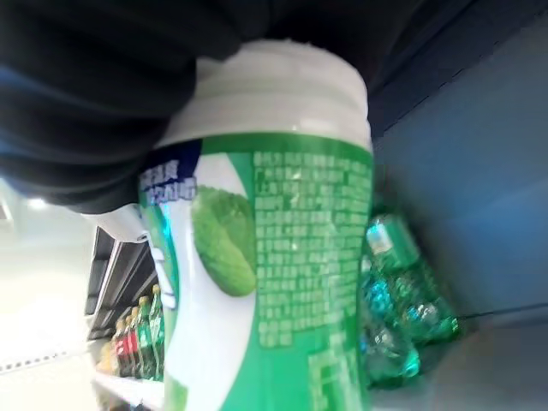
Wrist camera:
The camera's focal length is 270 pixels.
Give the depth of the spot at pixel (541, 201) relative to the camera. 11.3 inches, roughly.
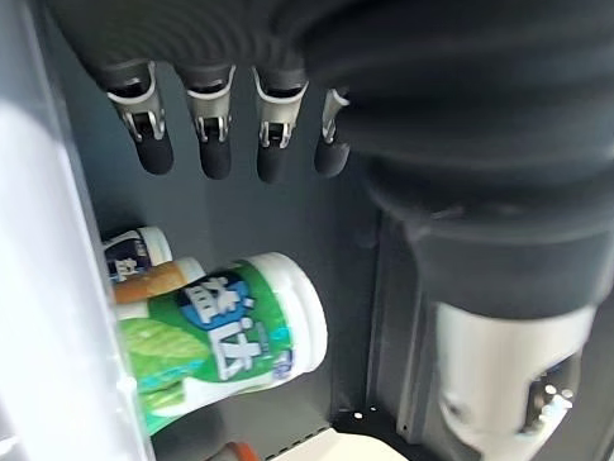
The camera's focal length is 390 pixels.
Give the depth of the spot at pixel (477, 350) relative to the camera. 2.7 inches, roughly.
